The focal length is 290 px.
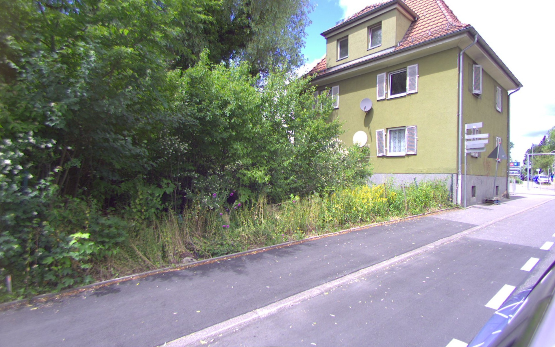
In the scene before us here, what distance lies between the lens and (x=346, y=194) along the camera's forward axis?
27.1 feet

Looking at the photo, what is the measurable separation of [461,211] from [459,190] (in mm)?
1610

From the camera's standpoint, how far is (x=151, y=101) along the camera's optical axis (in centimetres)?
543

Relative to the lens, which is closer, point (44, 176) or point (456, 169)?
point (44, 176)

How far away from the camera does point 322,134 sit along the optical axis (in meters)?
8.57

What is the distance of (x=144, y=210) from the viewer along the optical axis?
5.16 metres

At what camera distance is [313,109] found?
7517mm

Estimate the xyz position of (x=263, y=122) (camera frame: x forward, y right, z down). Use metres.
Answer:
(6.77, -0.24, -1.08)

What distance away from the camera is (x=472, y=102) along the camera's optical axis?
12.9m

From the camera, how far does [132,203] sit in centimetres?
497

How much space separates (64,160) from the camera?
14.9 ft

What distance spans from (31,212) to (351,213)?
6628 mm

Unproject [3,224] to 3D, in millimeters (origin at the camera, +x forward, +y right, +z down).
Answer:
(3125, -2950, 566)

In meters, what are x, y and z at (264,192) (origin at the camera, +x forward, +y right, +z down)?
(7.19, -0.24, 0.54)

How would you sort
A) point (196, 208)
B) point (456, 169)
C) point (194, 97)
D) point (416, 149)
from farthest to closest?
point (416, 149), point (456, 169), point (194, 97), point (196, 208)

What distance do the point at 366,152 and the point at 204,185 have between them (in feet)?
28.2

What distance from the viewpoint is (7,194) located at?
3.13 meters

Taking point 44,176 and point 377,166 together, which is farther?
point 377,166

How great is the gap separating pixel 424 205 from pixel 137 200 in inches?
384

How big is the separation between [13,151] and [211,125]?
3.48m

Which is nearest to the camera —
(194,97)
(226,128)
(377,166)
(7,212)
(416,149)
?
(7,212)

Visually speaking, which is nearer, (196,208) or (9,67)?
(9,67)

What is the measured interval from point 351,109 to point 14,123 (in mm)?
14773
